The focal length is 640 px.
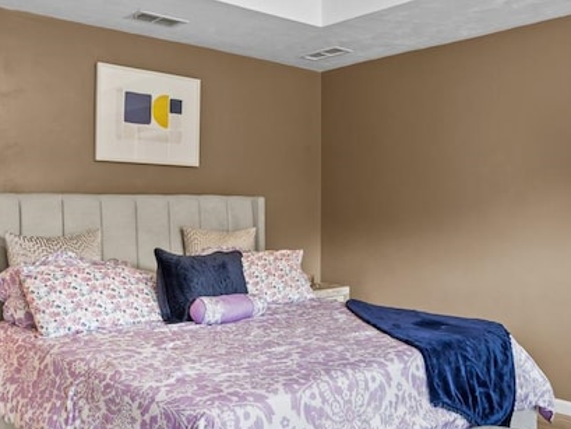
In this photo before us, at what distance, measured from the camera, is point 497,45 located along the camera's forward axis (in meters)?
4.28

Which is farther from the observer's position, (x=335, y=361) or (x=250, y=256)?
(x=250, y=256)

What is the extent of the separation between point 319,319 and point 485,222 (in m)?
1.61

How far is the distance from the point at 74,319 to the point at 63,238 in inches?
30.9

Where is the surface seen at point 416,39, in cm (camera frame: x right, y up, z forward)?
(92, 122, 449)

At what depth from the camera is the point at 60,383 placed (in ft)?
8.47

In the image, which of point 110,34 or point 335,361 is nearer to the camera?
point 335,361

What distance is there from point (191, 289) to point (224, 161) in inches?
67.4

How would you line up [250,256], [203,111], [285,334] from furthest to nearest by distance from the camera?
[203,111] > [250,256] > [285,334]

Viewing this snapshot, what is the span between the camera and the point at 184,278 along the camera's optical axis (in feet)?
11.3

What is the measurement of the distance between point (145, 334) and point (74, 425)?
0.63 m

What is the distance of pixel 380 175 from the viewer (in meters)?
5.08

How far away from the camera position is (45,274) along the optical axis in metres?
3.16

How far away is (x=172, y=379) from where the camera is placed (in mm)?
2283

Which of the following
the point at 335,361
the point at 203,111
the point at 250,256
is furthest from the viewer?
the point at 203,111

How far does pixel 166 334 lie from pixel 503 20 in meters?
2.80

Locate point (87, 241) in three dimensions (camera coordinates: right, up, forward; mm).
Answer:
(-1164, -156, 3758)

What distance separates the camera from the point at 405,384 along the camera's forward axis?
256 cm

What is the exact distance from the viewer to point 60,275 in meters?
3.18

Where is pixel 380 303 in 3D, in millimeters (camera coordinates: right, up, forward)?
(755, -711, 5077)

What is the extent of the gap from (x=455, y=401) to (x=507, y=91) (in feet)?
7.68

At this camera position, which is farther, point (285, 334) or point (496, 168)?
point (496, 168)

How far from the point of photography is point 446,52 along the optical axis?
458 cm
